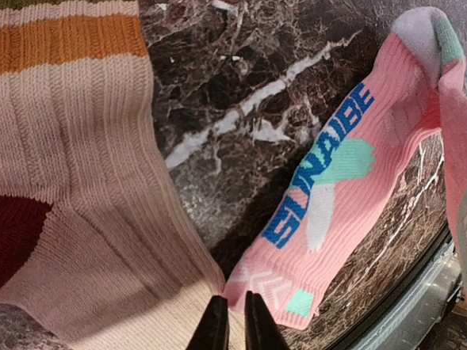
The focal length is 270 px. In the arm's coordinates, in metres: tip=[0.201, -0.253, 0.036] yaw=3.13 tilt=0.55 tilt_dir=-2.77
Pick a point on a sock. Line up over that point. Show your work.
Sock: at (93, 246)
Going straight down, the gripper lands at: (209, 274)
Offset right in the image: about -0.045 m
Offset up in the image: about 0.026 m
Image right, in the arm's axes = (cos(yaw), sin(yaw)) = (cos(3.13), sin(3.13)) = (-1.000, 0.012)
Image up, in the arm's axes = (-sin(yaw), cos(yaw)) = (-0.012, -1.000)
Move = offset right * image right + offset up * image up = -0.045 * (-1.000, 0.012) + 0.026 * (-0.012, -1.000) = (0.045, -0.027) m
Goal = tip + move = (0.201, -0.253) + (0.045, -0.027) = (0.246, -0.280) m
Distance to move = sqrt(0.045^2 + (-0.027)^2) = 0.052 m
Lined up to begin with (within 0.02 m)? 0.052 >= 0.02, so no
